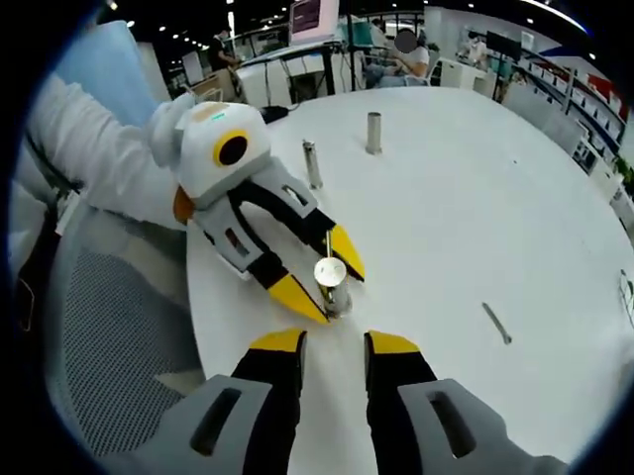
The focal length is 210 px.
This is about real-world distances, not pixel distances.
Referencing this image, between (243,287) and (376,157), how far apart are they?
25.4cm

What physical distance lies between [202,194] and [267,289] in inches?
3.21

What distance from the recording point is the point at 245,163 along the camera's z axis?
13.6 cm

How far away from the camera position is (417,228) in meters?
0.212

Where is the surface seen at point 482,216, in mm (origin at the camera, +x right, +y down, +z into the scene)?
(197, -32, 212)

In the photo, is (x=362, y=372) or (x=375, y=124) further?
(x=375, y=124)

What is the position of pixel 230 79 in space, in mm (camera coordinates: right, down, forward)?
(-1510, -2507, 2260)

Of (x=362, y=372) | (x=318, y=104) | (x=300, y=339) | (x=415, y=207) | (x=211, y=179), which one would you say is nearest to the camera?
(x=300, y=339)

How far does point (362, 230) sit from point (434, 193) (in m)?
0.115

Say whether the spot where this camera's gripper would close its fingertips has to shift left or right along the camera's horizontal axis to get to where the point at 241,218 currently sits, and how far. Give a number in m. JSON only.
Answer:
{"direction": "left", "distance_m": 0.072}

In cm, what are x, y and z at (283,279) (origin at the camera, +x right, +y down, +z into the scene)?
(-3.1, 2.7, 14.4)

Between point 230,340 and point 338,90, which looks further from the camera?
point 338,90

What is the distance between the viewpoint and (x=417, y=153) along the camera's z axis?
0.295m

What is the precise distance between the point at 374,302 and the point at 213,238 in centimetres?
14.2

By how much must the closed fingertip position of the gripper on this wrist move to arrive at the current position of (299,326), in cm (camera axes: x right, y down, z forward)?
(-2.8, 1.1, 4.2)

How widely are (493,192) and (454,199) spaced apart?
8.6 cm

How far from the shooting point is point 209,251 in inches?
8.79

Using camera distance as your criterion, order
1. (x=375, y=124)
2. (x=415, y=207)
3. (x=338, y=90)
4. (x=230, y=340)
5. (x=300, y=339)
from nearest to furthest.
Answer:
(x=300, y=339) → (x=230, y=340) → (x=415, y=207) → (x=375, y=124) → (x=338, y=90)

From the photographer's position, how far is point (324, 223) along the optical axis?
6.53 inches

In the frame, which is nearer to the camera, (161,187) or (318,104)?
(161,187)

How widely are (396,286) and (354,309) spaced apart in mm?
44

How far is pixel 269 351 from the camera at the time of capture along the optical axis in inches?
3.24

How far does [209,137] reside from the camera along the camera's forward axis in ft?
0.312

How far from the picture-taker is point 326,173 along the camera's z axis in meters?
0.280

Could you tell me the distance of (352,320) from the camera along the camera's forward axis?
6.54 inches

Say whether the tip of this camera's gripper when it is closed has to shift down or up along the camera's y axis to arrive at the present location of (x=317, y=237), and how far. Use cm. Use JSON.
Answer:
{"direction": "up", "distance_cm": 6.5}

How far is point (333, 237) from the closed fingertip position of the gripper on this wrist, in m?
0.075
